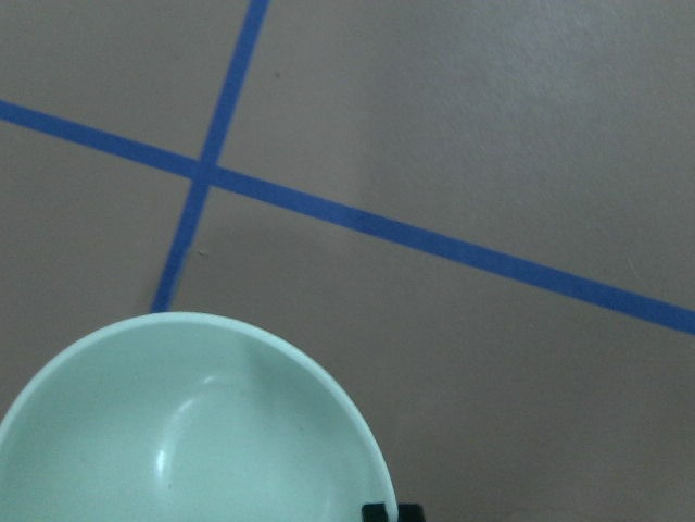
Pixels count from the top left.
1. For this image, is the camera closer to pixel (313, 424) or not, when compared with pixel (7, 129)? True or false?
true
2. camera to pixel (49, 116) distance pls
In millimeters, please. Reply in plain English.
The camera is 264 millimetres from pixel (49, 116).
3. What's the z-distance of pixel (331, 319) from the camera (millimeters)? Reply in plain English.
Roughly 238 millimetres from the viewpoint.
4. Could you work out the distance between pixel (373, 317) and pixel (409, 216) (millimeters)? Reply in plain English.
Around 51 millimetres.
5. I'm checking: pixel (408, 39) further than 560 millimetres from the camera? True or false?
false
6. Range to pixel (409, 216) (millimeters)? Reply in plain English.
It's roughly 238 millimetres from the lens.
